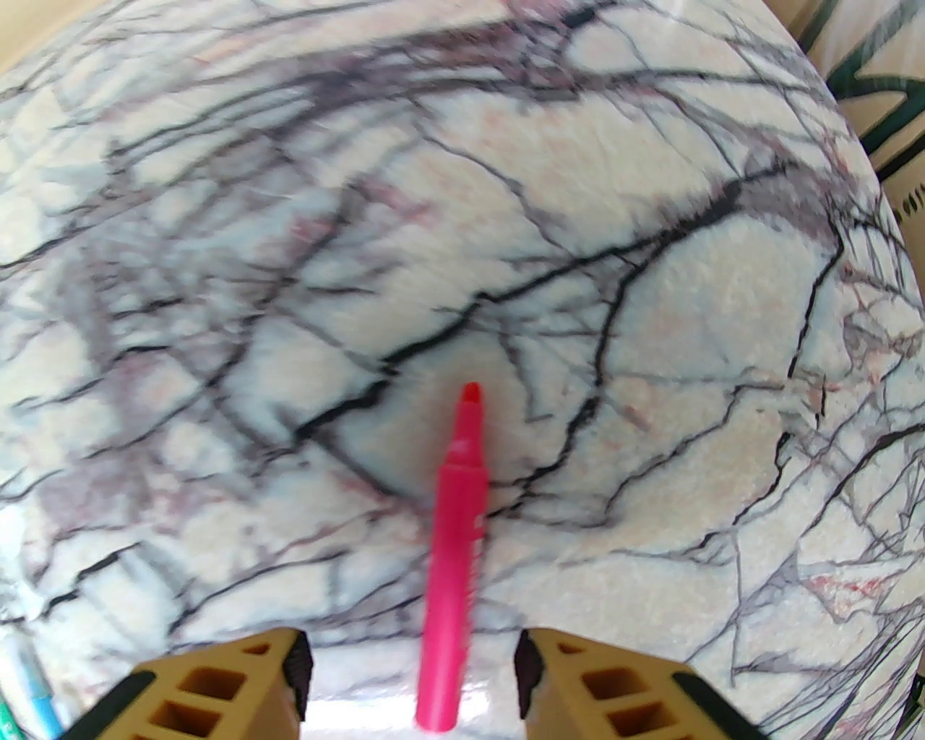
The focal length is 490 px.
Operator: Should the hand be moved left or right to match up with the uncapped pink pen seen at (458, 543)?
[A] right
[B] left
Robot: [A] right
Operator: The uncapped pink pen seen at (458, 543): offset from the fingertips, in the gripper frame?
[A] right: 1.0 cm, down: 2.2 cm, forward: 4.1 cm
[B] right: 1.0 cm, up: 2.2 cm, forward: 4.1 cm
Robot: [A] right: 1.0 cm, down: 2.2 cm, forward: 4.1 cm
